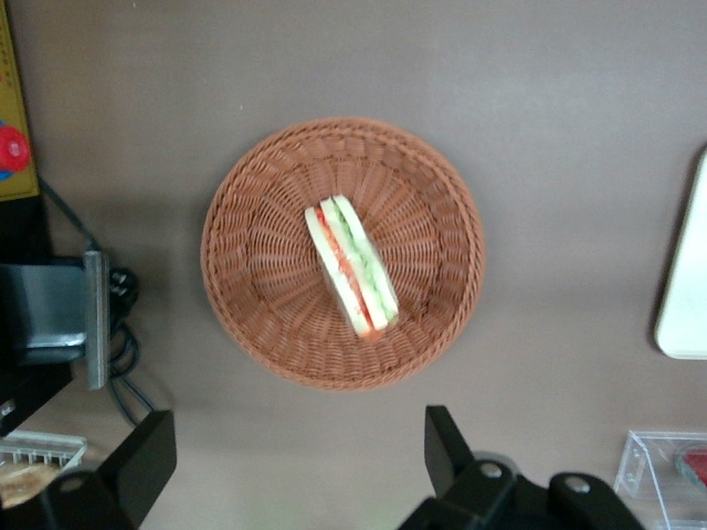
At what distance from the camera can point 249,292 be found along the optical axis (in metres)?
0.492

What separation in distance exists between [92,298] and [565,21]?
1.815ft

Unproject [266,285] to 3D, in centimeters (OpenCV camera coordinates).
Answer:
(-10.4, 1.7, 49.7)

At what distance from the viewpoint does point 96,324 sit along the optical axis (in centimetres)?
43.2

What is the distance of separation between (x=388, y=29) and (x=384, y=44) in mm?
15

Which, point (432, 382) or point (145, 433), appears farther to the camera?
point (432, 382)

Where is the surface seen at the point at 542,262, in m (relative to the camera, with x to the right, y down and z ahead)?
(0.220, -0.010, 0.504)

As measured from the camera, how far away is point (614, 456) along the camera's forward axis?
58.4 centimetres

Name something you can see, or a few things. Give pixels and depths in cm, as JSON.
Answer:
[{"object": "sandwich", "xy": [350, 266], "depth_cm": 40.7}]

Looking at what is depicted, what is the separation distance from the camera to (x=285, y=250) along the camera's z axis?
0.481 m

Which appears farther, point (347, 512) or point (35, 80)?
point (347, 512)

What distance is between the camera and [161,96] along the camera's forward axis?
0.448 m

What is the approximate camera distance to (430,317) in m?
0.491

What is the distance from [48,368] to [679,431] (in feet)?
2.619

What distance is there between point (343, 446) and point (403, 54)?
0.485m

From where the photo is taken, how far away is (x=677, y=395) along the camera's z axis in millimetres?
557

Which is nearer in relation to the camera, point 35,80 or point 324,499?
point 35,80

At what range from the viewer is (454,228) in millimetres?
452
